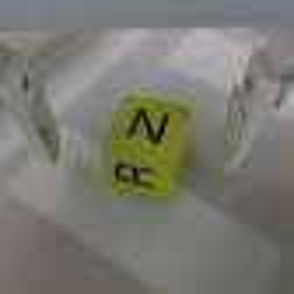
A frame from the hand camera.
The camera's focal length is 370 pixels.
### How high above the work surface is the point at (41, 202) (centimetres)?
Approximately 0.0 cm.

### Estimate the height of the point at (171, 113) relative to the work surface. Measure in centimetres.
Approximately 3.6 cm.

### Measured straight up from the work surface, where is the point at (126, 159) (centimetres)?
Approximately 2.9 cm.

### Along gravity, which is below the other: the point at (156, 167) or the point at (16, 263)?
The point at (16, 263).

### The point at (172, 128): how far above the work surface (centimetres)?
Approximately 3.6 cm.

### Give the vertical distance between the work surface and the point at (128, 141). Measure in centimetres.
Approximately 3.5 cm.

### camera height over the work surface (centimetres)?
Approximately 16.9 cm.

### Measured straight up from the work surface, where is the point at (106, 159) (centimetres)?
Approximately 2.5 cm.

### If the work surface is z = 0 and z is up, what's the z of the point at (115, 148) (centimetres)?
Approximately 3.3 cm.

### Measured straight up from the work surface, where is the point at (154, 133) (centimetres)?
Approximately 3.6 cm.

